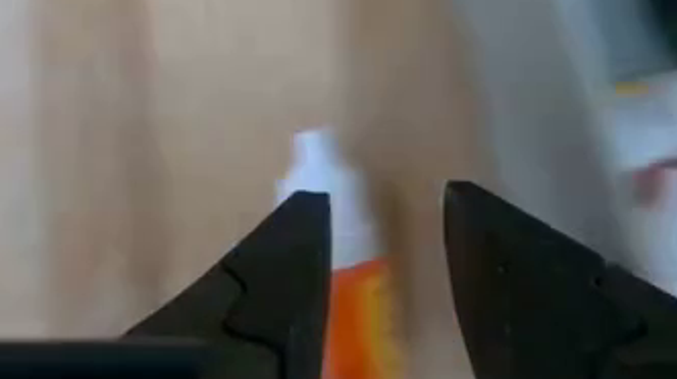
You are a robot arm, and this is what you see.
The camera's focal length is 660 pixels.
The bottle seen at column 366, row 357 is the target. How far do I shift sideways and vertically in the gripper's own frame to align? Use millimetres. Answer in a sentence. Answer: The in-plane displacement from the gripper axis to the bottle seen at column 366, row 357 amounts to 3 millimetres left and 38 millimetres down.
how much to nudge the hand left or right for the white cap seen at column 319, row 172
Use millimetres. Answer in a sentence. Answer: The left/right displacement of the white cap seen at column 319, row 172 relative to the tool tip is 12 millimetres left.
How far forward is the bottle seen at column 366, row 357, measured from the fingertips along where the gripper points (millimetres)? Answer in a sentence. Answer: The approach-axis offset between the TCP and the bottle seen at column 366, row 357 is 6 millimetres.
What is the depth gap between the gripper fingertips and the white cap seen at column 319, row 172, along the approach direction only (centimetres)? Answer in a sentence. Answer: Looking down the gripper's axis, the fingertips are behind the white cap seen at column 319, row 172 by 2.4 centimetres.
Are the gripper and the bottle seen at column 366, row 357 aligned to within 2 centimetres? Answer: No.
